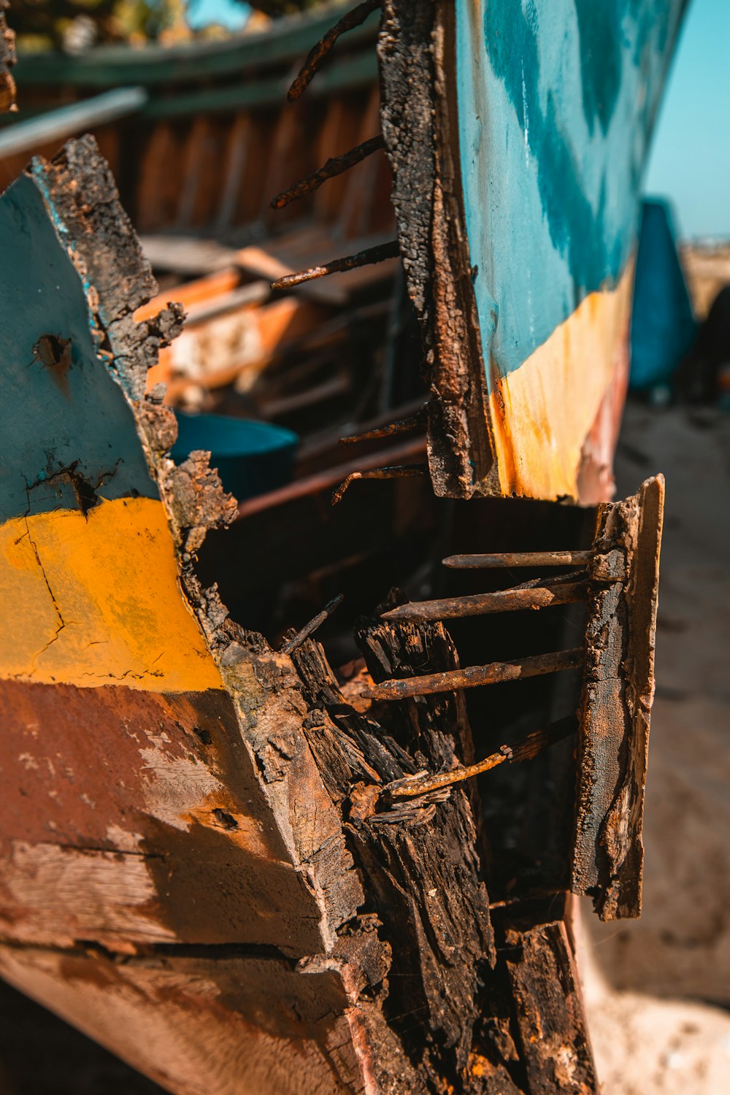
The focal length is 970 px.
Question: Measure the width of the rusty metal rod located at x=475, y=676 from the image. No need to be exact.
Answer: 1 cm

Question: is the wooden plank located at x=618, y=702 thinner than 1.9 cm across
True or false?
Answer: false

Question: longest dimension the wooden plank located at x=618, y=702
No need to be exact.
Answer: 22 cm

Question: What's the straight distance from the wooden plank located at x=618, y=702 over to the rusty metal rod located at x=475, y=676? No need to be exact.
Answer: 7 cm

